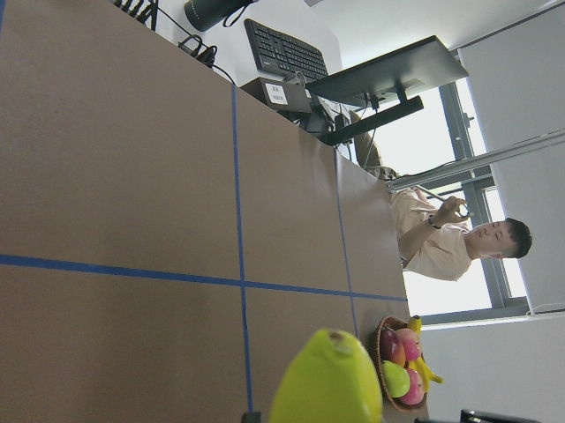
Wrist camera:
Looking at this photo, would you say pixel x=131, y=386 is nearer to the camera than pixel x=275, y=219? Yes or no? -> Yes.
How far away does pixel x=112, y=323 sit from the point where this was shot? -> 48.6cm.
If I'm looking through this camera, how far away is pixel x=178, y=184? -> 62.7cm.
